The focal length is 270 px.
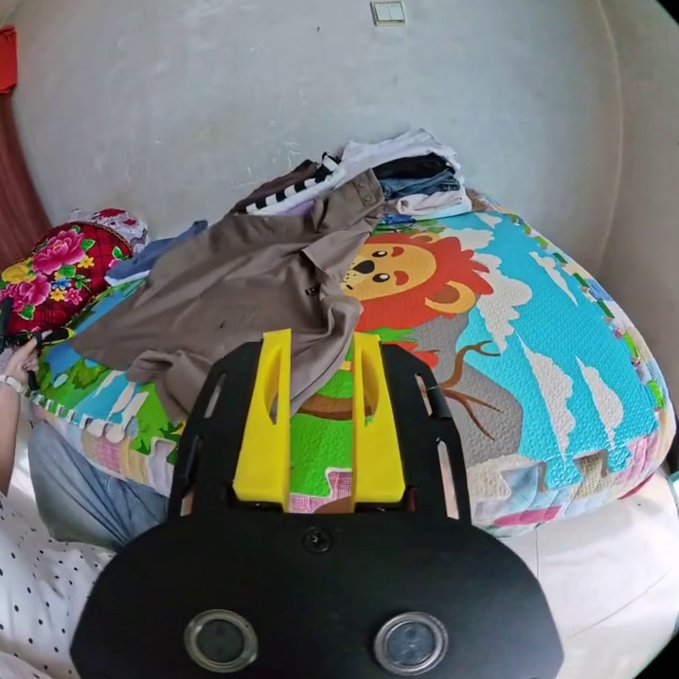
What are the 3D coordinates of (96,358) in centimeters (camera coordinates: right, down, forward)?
(-53.6, 4.4, 43.6)

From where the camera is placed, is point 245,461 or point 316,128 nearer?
point 245,461

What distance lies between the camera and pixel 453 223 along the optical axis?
1.965ft

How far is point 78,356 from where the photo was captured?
0.466m

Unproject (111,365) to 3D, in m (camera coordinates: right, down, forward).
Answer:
(-0.451, 0.053, 0.408)

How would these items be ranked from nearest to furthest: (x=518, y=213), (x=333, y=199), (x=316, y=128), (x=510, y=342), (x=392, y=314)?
(x=510, y=342) < (x=392, y=314) < (x=333, y=199) < (x=316, y=128) < (x=518, y=213)

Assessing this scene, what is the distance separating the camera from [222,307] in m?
0.472

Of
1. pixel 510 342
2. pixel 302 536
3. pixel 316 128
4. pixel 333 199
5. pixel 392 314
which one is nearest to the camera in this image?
pixel 302 536

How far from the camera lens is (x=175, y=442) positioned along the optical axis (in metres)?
0.265

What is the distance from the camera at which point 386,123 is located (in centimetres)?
73.6

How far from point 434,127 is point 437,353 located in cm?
89.2

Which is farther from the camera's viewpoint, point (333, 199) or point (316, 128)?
point (316, 128)

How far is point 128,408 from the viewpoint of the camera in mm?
316

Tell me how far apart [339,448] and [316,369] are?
0.092 m

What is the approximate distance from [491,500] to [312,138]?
41.70 inches

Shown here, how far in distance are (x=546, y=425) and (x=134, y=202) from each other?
5.040 feet

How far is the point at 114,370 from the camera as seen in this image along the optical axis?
394mm

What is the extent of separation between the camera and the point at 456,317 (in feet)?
1.105

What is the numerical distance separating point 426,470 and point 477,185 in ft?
3.686

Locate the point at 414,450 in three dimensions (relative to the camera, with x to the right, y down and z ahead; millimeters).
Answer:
(21, 31, 70)

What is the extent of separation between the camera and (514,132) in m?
0.686

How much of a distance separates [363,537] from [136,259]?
118.7 centimetres

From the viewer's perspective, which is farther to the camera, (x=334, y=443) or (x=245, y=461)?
(x=334, y=443)
